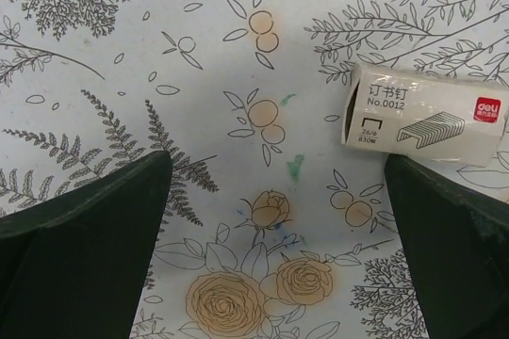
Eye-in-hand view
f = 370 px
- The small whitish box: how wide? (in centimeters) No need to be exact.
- Roughly 3 centimeters.
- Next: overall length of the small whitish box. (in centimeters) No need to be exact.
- Roughly 6 centimeters.
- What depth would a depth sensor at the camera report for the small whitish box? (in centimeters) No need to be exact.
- Roughly 13 centimeters.
